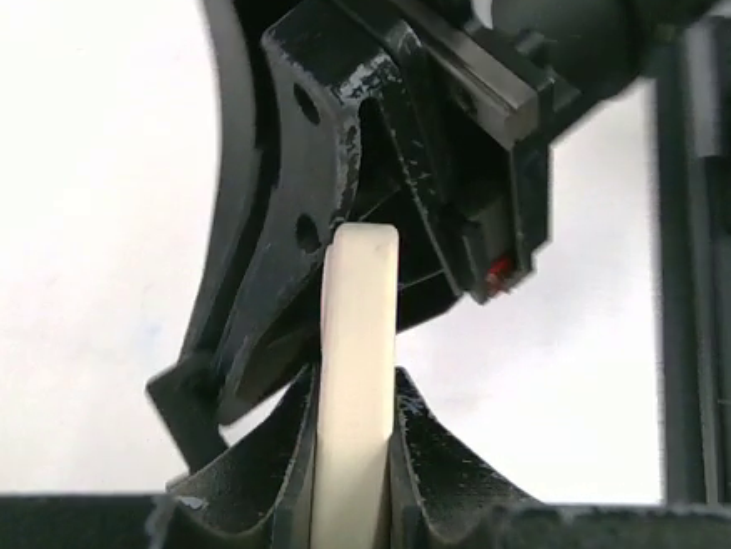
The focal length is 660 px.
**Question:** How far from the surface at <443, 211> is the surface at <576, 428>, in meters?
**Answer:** around 0.261m

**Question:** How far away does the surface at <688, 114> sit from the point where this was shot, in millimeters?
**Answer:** around 458mm

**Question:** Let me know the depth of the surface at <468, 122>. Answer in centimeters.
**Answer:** around 12.2cm

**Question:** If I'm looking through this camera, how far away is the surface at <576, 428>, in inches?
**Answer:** around 14.3in

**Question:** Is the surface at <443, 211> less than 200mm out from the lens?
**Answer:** yes

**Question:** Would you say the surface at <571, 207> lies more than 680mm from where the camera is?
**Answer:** no

